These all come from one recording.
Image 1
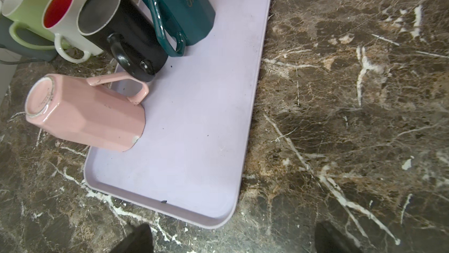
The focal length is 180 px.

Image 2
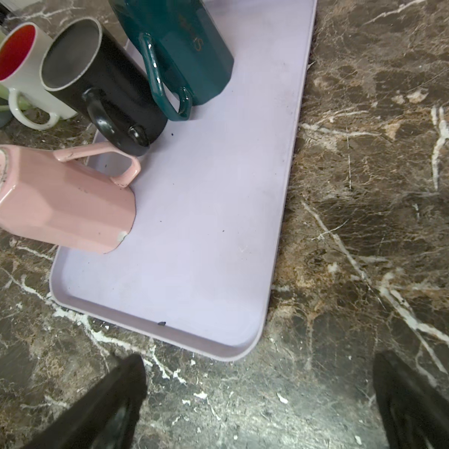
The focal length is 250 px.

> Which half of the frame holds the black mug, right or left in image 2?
left
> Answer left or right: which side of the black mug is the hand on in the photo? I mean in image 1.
right
